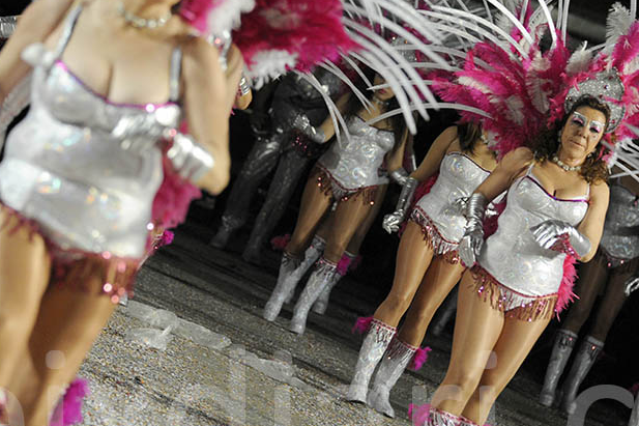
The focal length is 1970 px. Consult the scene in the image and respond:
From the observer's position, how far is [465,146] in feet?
35.7

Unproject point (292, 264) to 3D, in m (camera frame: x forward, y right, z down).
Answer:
(13.65, -0.19, 0.36)

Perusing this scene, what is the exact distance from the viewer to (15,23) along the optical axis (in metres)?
7.99

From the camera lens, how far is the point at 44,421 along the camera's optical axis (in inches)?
187

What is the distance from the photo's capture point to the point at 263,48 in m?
5.51

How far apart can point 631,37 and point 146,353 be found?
2914mm

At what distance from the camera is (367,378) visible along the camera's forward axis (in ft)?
35.4

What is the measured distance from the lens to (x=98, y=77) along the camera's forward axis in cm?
447

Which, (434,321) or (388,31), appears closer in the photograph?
(388,31)

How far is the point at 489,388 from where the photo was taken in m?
7.81

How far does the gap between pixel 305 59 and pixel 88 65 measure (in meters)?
1.30

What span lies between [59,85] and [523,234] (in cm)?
384

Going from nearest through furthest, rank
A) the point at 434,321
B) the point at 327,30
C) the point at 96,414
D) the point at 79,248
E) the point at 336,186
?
the point at 79,248
the point at 327,30
the point at 96,414
the point at 336,186
the point at 434,321

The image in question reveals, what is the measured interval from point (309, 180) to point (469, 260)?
220 inches

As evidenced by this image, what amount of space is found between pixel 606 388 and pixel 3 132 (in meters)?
15.5

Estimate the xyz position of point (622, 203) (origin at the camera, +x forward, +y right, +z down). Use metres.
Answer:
(14.85, 2.29, -0.07)

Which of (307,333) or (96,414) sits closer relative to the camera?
(96,414)

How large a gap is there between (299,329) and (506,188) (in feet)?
17.4

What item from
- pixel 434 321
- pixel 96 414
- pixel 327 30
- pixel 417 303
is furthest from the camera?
pixel 434 321

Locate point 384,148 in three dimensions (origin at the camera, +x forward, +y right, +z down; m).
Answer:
(12.91, 0.43, -0.42)

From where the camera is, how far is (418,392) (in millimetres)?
13250

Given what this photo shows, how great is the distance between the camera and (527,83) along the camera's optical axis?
28.5ft

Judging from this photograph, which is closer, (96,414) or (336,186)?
(96,414)
